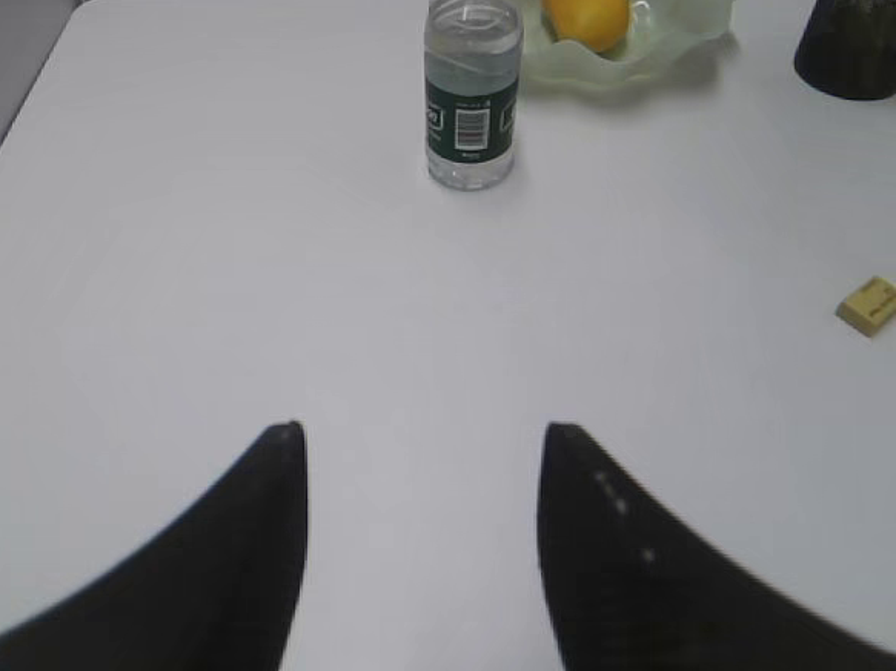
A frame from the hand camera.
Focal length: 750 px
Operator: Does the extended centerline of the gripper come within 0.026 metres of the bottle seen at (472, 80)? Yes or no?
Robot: No.
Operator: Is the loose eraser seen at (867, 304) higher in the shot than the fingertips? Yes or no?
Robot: Yes.
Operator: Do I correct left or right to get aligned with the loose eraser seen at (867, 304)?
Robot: Right.
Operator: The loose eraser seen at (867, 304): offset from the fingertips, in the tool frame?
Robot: Right by 24.8 centimetres, down by 9.2 centimetres, forward by 28.2 centimetres.
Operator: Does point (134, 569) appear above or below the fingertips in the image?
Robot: Below.
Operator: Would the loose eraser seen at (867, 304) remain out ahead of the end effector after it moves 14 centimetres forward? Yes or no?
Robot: Yes.
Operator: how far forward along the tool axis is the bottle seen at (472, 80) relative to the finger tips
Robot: ~35.5 centimetres.
